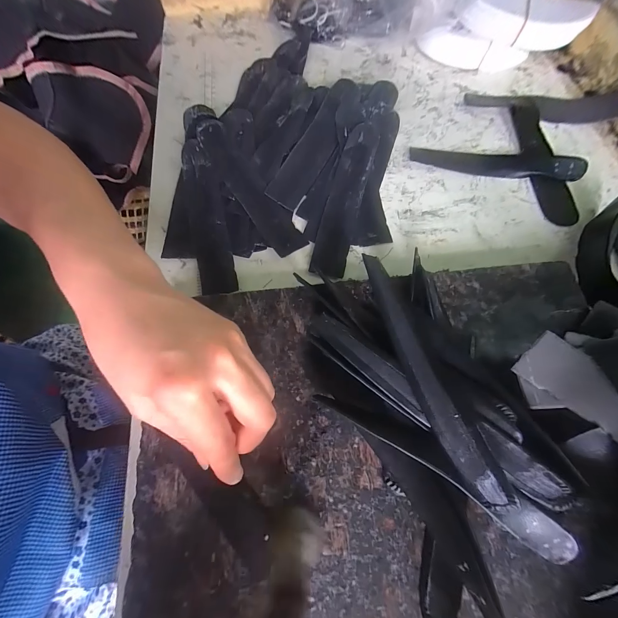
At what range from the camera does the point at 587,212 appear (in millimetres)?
288

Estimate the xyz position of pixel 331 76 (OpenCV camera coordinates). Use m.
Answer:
(0.031, -0.314, 0.386)

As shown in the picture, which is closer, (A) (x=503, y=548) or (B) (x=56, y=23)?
(A) (x=503, y=548)

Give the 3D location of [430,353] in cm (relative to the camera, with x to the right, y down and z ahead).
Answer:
(8.4, 3.1, 19.8)

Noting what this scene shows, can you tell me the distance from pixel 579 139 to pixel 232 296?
1.364 feet

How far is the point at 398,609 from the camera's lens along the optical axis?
0.558 feet

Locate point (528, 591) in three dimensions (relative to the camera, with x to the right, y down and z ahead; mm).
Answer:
(132, 170, 172)

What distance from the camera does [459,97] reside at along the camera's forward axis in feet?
1.133

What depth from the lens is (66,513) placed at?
0.237m

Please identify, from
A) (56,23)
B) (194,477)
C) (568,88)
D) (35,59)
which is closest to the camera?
(194,477)

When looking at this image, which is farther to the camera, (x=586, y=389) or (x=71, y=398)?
(x=71, y=398)

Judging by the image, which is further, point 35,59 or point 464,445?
point 35,59

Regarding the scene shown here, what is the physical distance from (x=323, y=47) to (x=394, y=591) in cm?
57.8

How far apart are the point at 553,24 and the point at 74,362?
659 mm

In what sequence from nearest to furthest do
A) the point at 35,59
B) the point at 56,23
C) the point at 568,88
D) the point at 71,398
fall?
1. the point at 71,398
2. the point at 568,88
3. the point at 35,59
4. the point at 56,23

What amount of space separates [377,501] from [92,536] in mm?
245

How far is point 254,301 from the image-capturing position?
242 mm

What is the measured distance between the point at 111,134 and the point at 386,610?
2.973 feet

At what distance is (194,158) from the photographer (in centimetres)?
30.9

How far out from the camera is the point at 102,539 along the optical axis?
24.5 cm

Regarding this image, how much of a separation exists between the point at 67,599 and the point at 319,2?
712 millimetres

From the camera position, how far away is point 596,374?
6.81 inches

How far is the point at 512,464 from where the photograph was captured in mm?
170
